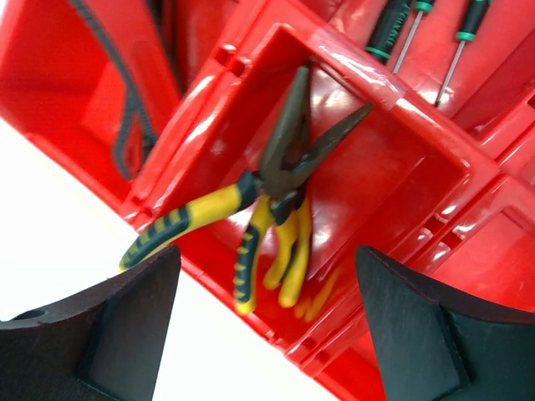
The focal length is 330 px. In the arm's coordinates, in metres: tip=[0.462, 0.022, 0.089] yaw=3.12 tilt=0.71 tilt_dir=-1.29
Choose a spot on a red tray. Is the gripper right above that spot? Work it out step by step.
Red tray: at (428, 184)
Spot straight below the gripper: (290, 225)
Gap right in the image ~ 0.075 m
Gap up in the image ~ 0.028 m
Image right, in the arm's axes = (cos(yaw), sin(yaw)) = (cos(3.12), sin(3.12)) = (-1.000, 0.022)
Image up, in the arm's axes = (-sin(yaw), cos(yaw)) = (-0.022, -1.000)
Move = gap right * image right + gap up * image up = 0.075 * (-1.000, 0.022) + 0.028 * (-0.022, -1.000) = (-0.076, -0.026) m
Goal = tip + move = (0.462, 0.022) + (-0.076, -0.026) = (0.386, -0.004) m
Length of the move = sqrt((-0.076)**2 + (-0.026)**2) = 0.080 m
Lined up (within 0.02 m)? 0.080 >= 0.02, so no
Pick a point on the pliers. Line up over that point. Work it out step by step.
Pliers: at (288, 160)
Spot straight below the gripper: (290, 225)
Gap right in the image ~ 0.004 m
Gap up in the image ~ 0.040 m
Image right, in the arm's axes = (cos(yaw), sin(yaw)) = (cos(3.12), sin(3.12)) = (-1.000, 0.022)
Image up, in the arm's axes = (-sin(yaw), cos(yaw)) = (-0.022, -1.000)
Move = gap right * image right + gap up * image up = 0.004 * (-1.000, 0.022) + 0.040 * (-0.022, -1.000) = (-0.005, -0.040) m
Goal = tip + move = (0.462, 0.022) + (-0.005, -0.040) = (0.457, -0.018) m
Length of the move = sqrt((-0.005)**2 + (-0.040)**2) = 0.040 m
Lined up before moving (within 0.02 m)? 0.040 >= 0.02, so no
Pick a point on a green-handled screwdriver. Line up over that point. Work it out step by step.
Green-handled screwdriver: at (476, 20)
Spot straight below the gripper: (290, 225)
Gap right in the image ~ 0.102 m
Gap up in the image ~ 0.116 m
Image right, in the arm's axes = (cos(yaw), sin(yaw)) = (cos(3.12), sin(3.12)) = (-1.000, 0.022)
Image up, in the arm's axes = (-sin(yaw), cos(yaw)) = (-0.022, -1.000)
Move = gap right * image right + gap up * image up = 0.102 * (-1.000, 0.022) + 0.116 * (-0.022, -1.000) = (-0.105, -0.114) m
Goal = tip + move = (0.462, 0.022) + (-0.105, -0.114) = (0.357, -0.092) m
Length of the move = sqrt((-0.105)**2 + (-0.114)**2) = 0.155 m
Lined up before moving (within 0.02 m)? 0.155 >= 0.02, so no
